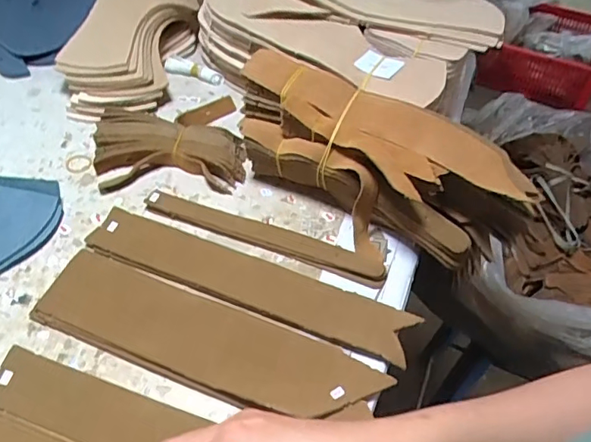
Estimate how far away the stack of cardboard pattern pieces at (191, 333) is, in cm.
35.0
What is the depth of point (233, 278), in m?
0.379
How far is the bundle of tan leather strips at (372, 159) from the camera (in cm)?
41.5
